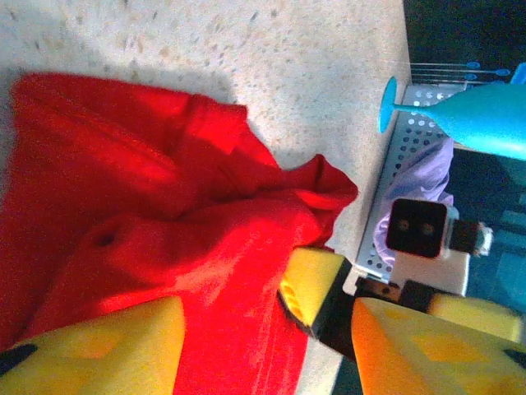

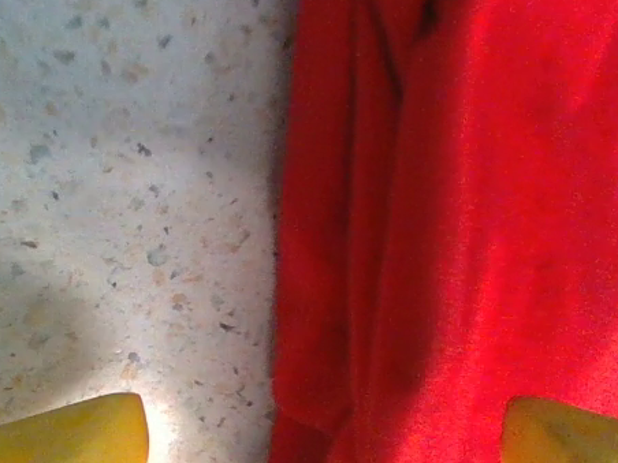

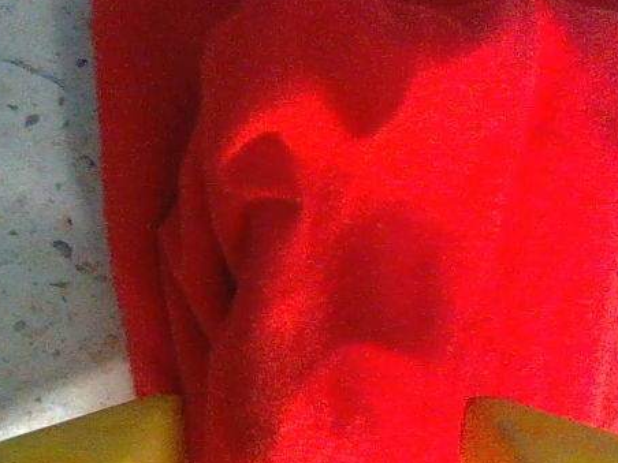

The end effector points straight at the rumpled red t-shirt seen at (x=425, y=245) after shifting 19 millimeters to the right and 25 millimeters up.
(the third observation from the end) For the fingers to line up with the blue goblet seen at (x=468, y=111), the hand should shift 230 millimeters to the right.
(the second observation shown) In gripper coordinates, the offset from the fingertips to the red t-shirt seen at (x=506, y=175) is 40 millimeters to the right, 30 millimeters up and 43 millimeters forward.
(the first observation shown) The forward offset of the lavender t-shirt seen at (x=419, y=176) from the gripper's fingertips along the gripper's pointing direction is 351 millimeters.
